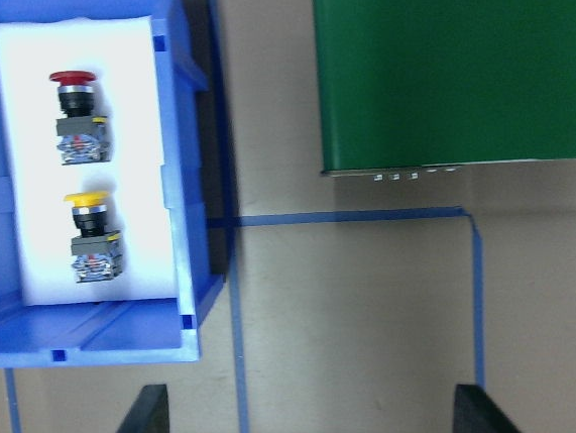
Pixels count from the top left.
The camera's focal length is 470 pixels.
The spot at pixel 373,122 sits 38.2 centimeters from the camera.
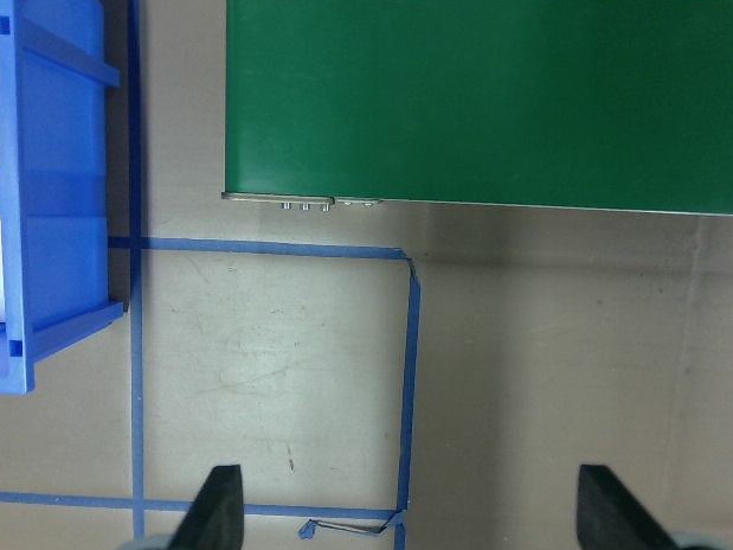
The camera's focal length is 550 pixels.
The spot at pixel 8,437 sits 50.4 centimeters from the camera.
